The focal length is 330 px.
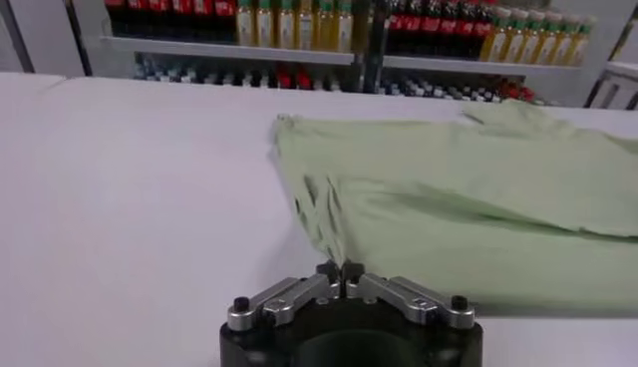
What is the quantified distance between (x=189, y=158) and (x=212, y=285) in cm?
18.4

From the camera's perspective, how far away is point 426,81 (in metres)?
1.516

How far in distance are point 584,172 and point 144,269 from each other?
1.713ft

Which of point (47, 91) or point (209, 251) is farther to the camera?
point (47, 91)

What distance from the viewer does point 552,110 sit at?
0.647 meters

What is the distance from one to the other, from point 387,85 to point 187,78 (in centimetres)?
84.0

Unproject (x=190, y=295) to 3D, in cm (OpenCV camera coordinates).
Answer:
(-8.8, 7.3, 22.3)

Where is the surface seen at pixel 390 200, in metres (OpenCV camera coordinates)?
(0.072, 0.012, 0.334)

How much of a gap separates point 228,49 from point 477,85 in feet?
3.738

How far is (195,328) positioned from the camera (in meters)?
0.204

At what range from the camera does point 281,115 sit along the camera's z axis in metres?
0.487

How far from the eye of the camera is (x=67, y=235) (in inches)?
10.10

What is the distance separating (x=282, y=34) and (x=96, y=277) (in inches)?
45.19

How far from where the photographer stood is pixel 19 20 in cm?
157.5

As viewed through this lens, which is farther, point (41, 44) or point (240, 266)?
point (41, 44)

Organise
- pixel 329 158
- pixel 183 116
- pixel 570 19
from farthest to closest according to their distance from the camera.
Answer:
pixel 570 19 > pixel 183 116 > pixel 329 158

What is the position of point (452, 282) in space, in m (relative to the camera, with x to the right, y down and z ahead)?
(0.109, 0.077, 0.269)

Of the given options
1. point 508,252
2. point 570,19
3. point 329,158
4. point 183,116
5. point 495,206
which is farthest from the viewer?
point 570,19

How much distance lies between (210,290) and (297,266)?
65 millimetres

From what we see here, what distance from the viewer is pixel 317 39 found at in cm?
122.2

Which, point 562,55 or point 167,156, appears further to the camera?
point 562,55

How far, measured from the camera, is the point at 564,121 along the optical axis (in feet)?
1.896

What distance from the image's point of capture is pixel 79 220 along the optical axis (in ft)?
0.893
